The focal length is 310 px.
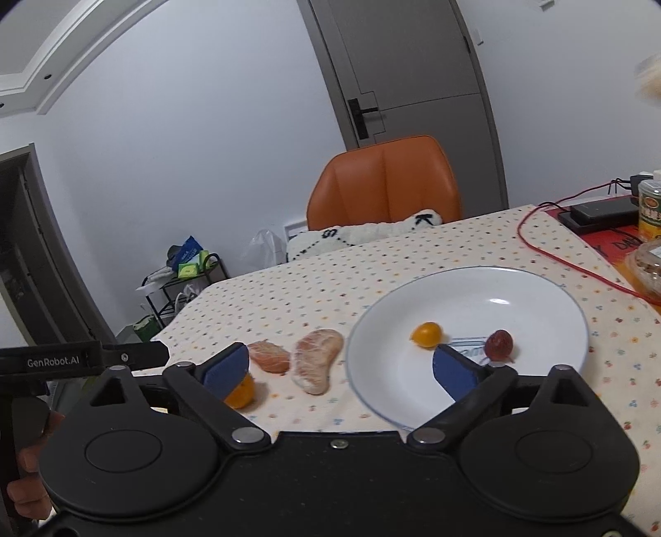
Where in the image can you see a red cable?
(596,276)

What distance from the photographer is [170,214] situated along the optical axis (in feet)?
6.15

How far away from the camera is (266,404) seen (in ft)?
0.91

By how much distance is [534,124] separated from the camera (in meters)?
1.05

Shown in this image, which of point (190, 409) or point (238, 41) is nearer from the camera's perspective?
point (190, 409)

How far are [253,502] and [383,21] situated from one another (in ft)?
6.28

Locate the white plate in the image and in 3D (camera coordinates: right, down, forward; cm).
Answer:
[537, 298], at (18.9, 2.3, 25.1)

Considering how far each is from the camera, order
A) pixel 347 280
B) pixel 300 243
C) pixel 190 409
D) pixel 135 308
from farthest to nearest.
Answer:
pixel 135 308
pixel 300 243
pixel 347 280
pixel 190 409

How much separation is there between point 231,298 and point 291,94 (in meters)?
1.43

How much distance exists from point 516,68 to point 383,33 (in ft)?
2.48

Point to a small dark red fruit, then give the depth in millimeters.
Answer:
[499, 343], 223 millimeters

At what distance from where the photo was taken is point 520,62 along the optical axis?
92.7cm

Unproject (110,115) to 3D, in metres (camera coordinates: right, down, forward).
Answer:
(-1.642, -1.137, 1.543)

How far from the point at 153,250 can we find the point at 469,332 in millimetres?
2307

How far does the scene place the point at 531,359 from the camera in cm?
21.4

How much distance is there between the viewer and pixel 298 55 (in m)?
1.41

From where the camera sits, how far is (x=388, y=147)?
86.6 cm

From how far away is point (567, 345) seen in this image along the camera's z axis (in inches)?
7.48

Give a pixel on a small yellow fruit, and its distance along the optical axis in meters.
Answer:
(426, 334), 0.270 meters

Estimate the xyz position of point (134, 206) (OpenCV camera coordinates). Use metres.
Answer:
(-1.494, -0.490, 1.852)

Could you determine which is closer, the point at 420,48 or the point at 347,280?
the point at 347,280
